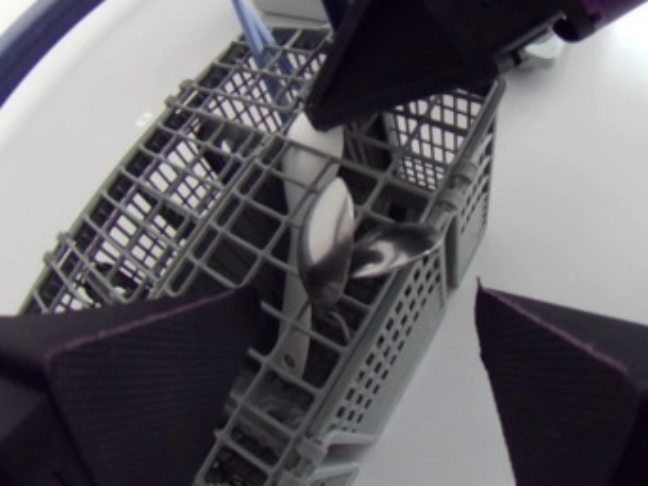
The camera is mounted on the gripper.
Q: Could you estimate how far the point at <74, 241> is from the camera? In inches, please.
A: 6.8 inches
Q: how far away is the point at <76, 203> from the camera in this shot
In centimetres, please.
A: 37.6 centimetres
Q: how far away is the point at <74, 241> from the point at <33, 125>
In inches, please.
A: 18.4 inches
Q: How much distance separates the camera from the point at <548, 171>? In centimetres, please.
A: 25.8 centimetres
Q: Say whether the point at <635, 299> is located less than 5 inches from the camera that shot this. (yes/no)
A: no
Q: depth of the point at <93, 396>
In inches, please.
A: 2.0 inches
